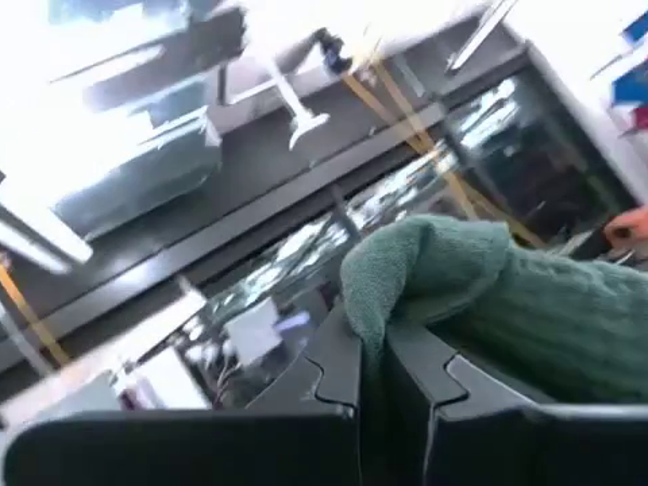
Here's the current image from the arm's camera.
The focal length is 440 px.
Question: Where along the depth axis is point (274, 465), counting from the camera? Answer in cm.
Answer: 3.4 cm

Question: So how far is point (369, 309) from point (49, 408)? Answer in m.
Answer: 2.616 m

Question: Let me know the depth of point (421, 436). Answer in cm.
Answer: 6.3 cm

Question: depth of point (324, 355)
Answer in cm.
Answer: 7.3 cm

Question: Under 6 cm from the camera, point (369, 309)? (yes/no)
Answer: no

